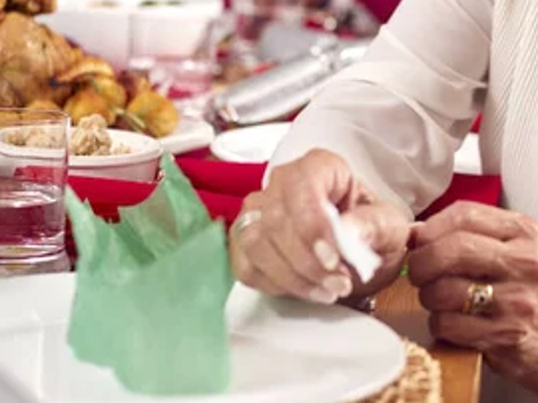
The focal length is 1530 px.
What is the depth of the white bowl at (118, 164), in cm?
132.6
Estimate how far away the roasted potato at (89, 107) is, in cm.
149.3
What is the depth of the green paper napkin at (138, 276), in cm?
88.7
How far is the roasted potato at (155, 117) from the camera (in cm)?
153.3
